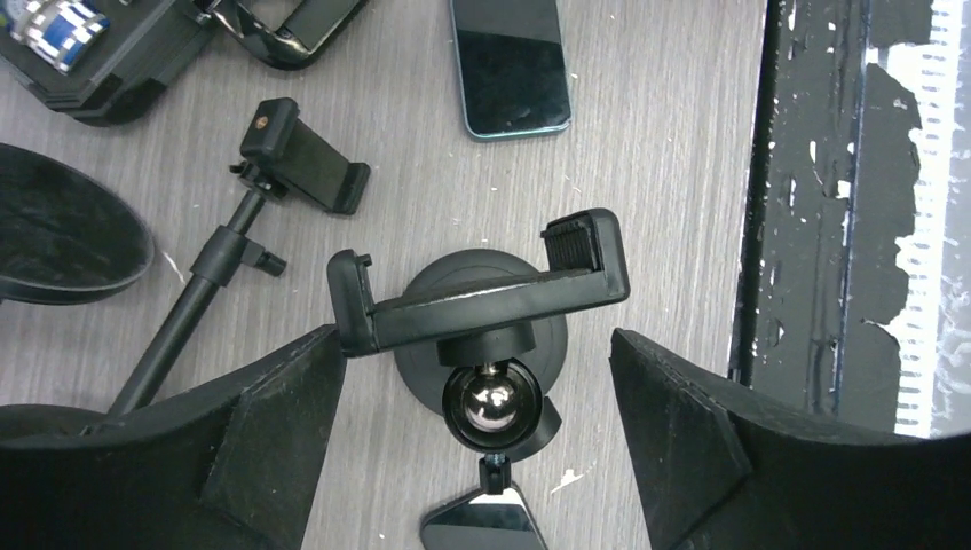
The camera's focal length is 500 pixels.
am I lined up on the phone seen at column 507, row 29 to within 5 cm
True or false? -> True.
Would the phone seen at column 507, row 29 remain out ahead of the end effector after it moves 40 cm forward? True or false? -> False.
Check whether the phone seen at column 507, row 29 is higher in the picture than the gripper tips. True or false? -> True.
